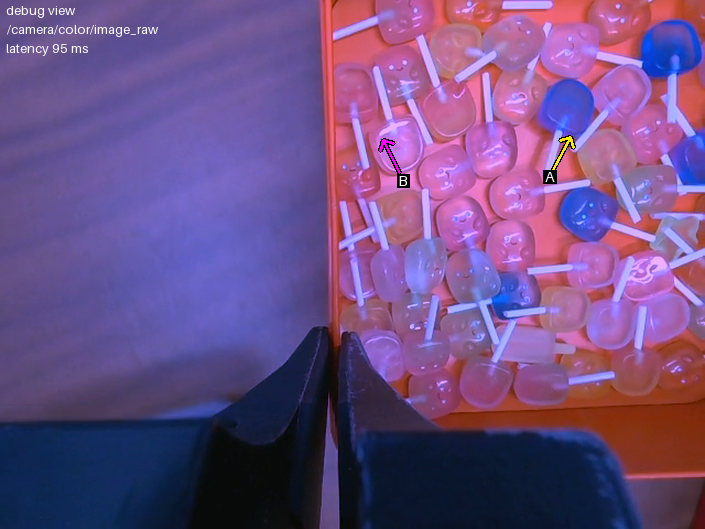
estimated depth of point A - 7 inches
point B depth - 7 inches
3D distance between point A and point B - 3 inches
